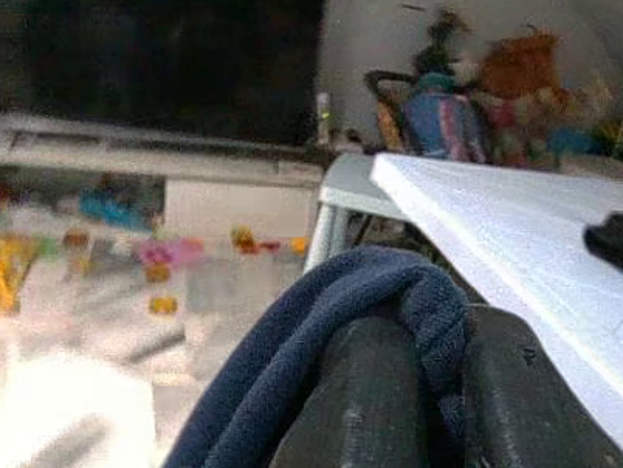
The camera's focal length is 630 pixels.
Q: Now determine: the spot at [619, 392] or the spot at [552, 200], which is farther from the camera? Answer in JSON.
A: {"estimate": "spot at [552, 200]"}
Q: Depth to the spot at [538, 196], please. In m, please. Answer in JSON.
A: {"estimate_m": 1.053}
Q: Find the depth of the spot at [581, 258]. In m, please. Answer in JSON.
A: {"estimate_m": 0.802}
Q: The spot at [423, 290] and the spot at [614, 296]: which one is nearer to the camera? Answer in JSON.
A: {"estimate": "spot at [423, 290]"}
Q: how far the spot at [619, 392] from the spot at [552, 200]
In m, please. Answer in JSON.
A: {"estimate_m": 0.571}
